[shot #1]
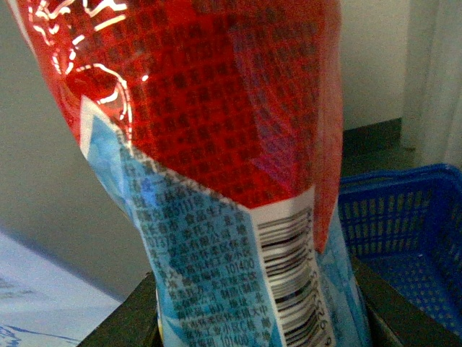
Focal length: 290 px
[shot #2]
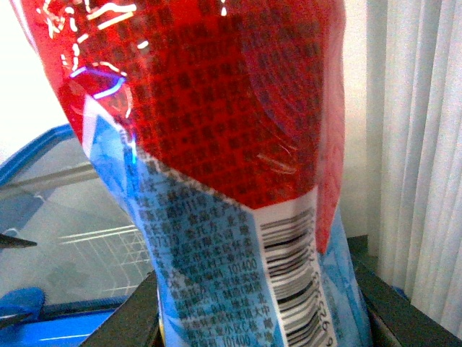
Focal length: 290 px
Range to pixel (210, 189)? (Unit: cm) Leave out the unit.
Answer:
5.9
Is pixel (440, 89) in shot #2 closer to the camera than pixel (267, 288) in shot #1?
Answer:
No.
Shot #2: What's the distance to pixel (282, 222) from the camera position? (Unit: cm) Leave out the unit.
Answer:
6.0
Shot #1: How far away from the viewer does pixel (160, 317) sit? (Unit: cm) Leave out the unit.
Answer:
6.5
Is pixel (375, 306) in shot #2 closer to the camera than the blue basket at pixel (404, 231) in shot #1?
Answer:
Yes.
